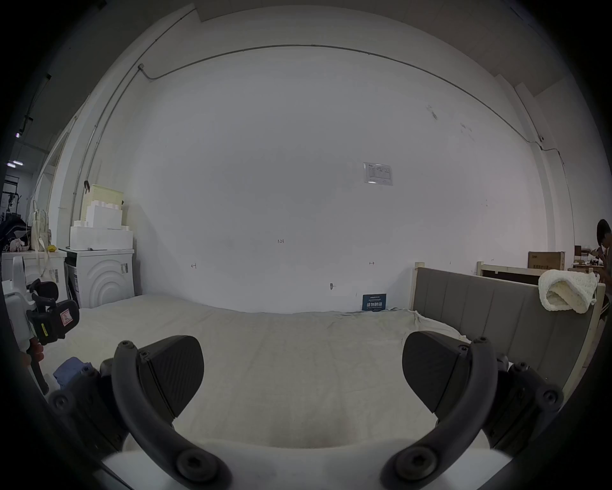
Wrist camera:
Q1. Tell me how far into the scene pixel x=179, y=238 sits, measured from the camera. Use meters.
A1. approximately 1.152 m

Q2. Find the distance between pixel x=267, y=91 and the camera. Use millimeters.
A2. approximately 1176 mm

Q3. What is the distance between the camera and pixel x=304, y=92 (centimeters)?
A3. approximately 118.1 cm

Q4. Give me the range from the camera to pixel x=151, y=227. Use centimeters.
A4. approximately 114.8 cm

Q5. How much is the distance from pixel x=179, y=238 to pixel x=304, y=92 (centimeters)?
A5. approximately 155.7 cm

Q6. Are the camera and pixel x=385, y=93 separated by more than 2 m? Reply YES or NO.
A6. NO

